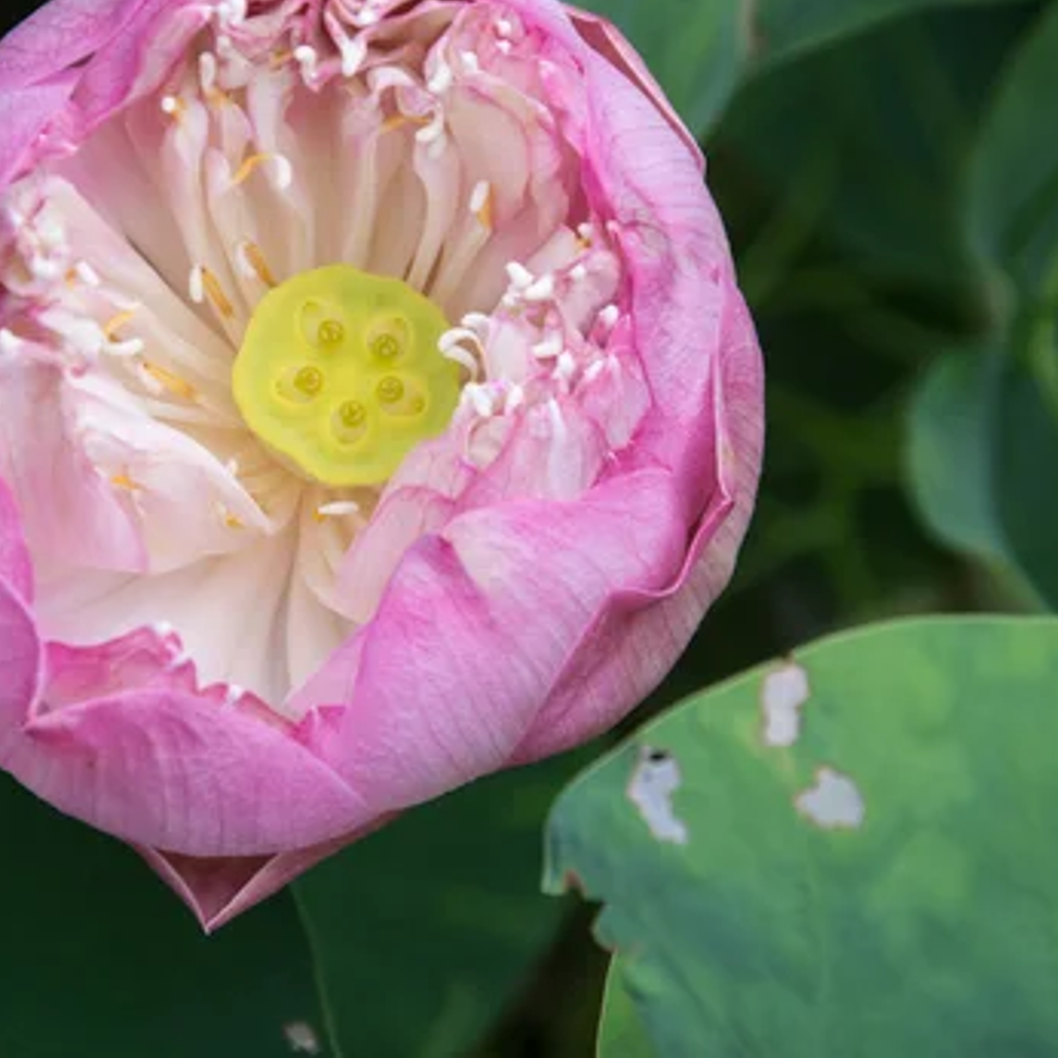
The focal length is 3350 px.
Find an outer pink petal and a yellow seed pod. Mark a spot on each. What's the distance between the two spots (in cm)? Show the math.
Outer pink petal: at (99, 741), depth ≈ 31.6 cm
Yellow seed pod: at (344, 374), depth ≈ 36.8 cm
Gap across the image ≈ 4.2 cm
Depth gap = 36.8 - 31.6 = 5.2 cm
Distance = √(gap across the image² + depth gap²) = √(4.2² + 5.2²) = 6.7 cm
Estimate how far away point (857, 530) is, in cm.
53.2
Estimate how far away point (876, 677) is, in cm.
32.9
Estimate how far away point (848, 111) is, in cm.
52.2
